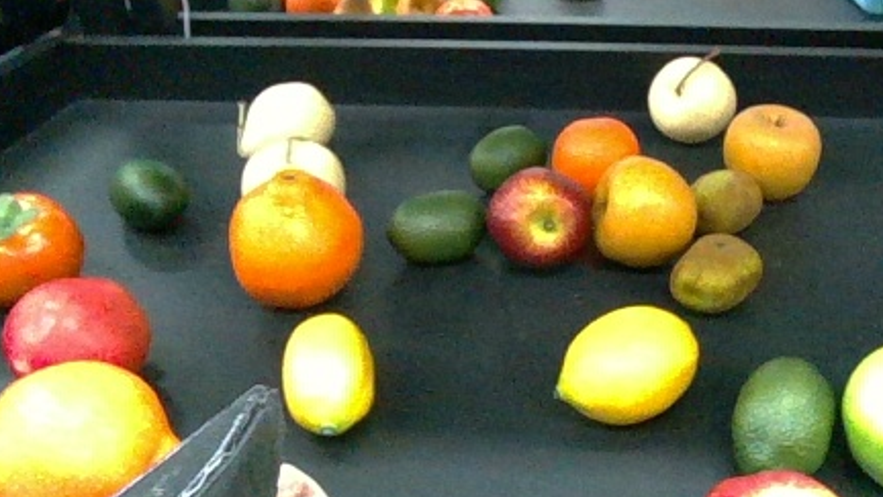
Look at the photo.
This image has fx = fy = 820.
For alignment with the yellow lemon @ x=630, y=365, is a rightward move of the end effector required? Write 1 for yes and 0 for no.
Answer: 1
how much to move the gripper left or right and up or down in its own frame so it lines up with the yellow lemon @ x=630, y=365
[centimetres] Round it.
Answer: 5 cm right; 25 cm down
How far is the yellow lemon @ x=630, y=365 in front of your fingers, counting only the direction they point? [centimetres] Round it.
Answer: roughly 32 cm
